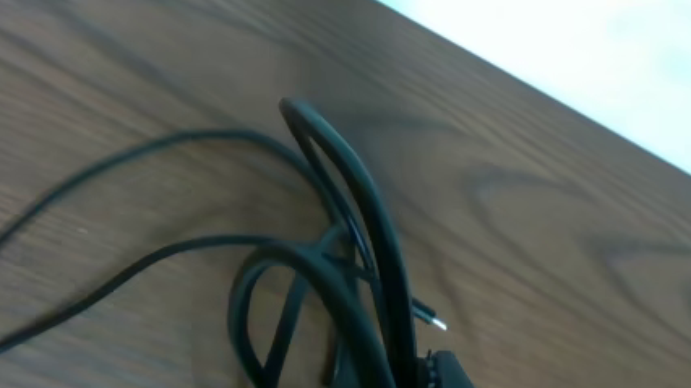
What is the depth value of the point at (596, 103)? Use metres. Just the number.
0.378
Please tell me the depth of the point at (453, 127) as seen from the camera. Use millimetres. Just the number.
354
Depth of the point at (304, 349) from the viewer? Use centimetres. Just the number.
28.4
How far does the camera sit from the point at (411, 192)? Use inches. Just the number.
13.0
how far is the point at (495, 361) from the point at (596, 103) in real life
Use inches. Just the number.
8.1
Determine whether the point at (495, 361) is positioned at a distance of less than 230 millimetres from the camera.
no
